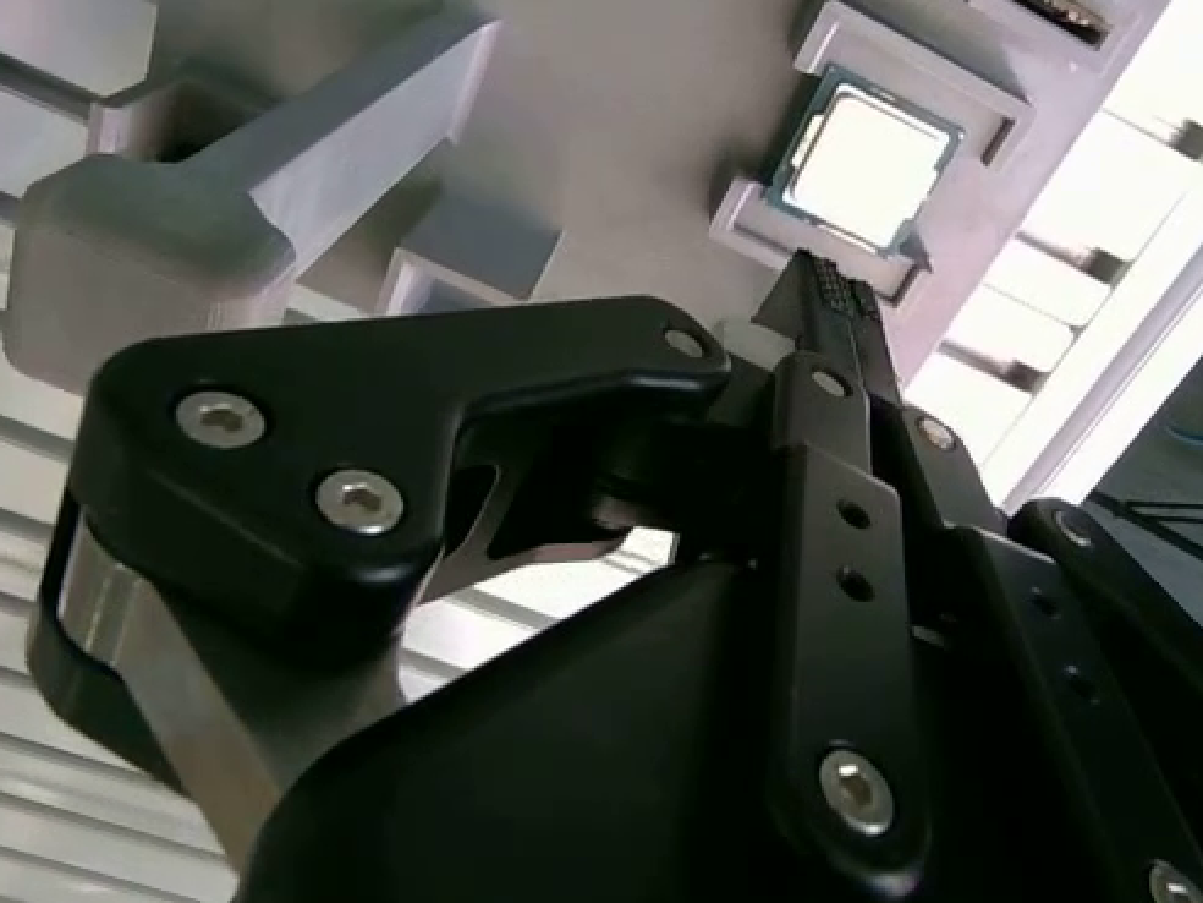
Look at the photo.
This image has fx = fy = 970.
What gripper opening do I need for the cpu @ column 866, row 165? Somewhere near 3.5 cm.
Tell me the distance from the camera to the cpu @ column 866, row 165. Its depth is about 23.4 cm.
